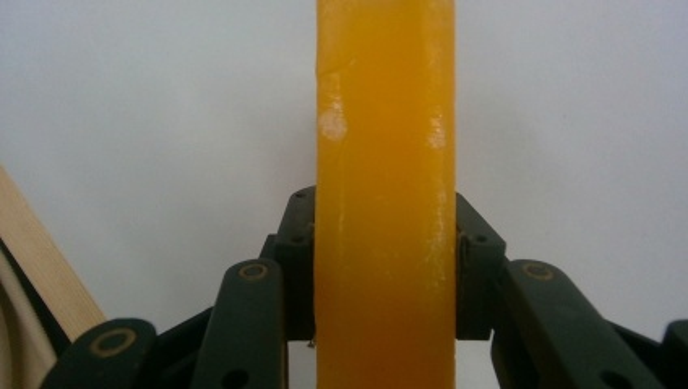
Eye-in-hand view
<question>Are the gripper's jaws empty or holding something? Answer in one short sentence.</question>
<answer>The jaws are holding something between them.</answer>
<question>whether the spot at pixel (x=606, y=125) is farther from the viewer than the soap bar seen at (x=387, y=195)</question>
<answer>yes</answer>
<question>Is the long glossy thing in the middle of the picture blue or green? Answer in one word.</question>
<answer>Orange</answer>
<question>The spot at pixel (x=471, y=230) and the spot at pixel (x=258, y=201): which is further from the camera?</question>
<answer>the spot at pixel (x=258, y=201)</answer>
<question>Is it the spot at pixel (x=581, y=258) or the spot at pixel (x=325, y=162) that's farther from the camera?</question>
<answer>the spot at pixel (x=581, y=258)</answer>
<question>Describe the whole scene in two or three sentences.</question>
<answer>A dark gripper holds a long, glossy orange bar that runs from the top to the bottom of the view. Behind it is a plain, pale surface. At the lower left there is a strip of light wood with something beige beside it.</answer>
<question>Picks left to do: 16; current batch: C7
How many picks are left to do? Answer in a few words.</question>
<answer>16 picks left</answer>
